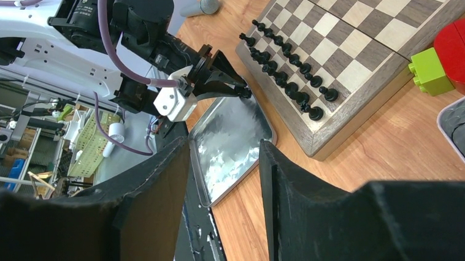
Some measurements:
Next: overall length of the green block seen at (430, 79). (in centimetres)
4.1
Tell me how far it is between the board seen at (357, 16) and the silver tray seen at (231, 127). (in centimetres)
26.1
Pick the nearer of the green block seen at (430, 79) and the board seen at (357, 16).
green block
